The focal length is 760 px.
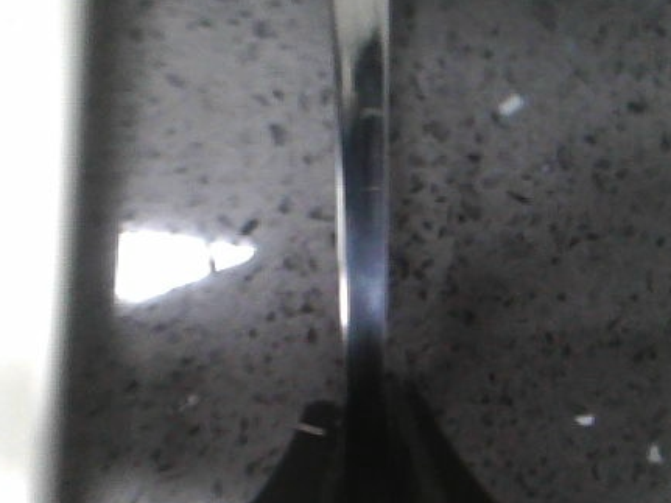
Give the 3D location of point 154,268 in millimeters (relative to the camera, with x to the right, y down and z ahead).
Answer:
(-29, 3, 125)

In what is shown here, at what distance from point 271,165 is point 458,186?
0.099 ft

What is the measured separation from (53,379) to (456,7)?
88 mm

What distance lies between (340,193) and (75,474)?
6.6 centimetres

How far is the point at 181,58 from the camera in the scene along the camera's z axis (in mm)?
118

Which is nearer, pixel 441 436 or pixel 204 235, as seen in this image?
pixel 441 436

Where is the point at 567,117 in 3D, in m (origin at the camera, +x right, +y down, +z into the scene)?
(0.037, -0.021, 0.120)

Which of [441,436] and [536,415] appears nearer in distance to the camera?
[441,436]

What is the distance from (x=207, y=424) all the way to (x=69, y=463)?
24 mm

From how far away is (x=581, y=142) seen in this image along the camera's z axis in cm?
12.1

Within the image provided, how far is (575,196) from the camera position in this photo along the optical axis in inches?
4.84

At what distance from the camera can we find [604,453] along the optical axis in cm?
13.2

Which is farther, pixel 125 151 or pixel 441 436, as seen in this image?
pixel 125 151

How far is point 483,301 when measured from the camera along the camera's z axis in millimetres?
126

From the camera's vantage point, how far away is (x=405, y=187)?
0.122 m

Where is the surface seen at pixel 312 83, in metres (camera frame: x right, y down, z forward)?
(-0.004, -0.026, 0.119)

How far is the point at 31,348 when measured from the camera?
0.416 ft

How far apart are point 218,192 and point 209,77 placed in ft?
0.059

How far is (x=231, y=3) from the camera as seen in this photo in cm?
11.7

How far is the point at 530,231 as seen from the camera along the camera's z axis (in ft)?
0.407
